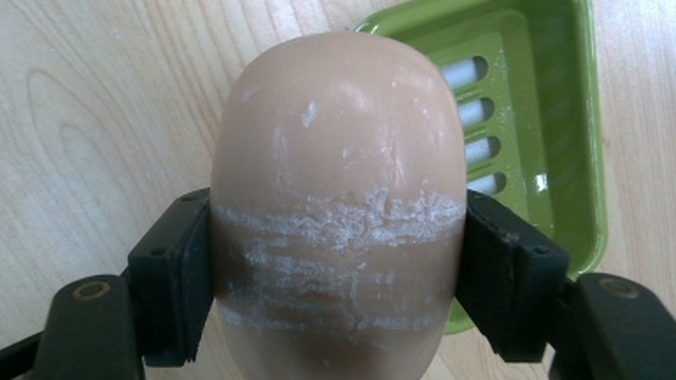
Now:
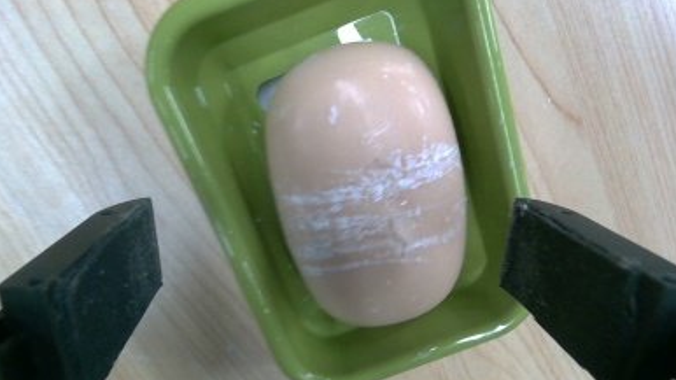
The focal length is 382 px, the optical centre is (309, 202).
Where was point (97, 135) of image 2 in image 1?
hidden
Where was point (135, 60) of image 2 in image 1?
hidden
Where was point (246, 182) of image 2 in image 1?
hidden
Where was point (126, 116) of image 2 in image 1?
hidden
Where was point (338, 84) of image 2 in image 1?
moved
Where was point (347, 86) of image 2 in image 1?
moved
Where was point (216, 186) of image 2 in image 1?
hidden
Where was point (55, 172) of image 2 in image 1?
[199, 143]
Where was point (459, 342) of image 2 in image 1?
hidden
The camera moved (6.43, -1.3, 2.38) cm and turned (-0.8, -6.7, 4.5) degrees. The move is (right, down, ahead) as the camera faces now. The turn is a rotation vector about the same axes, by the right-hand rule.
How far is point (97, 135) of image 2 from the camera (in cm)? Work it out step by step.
Same point in image 1: hidden, so can't triangulate
Estimated depth ~ 13.6 cm
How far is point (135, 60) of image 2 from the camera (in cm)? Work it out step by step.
Same point in image 1: hidden, so can't triangulate
Estimated depth ~ 13.0 cm
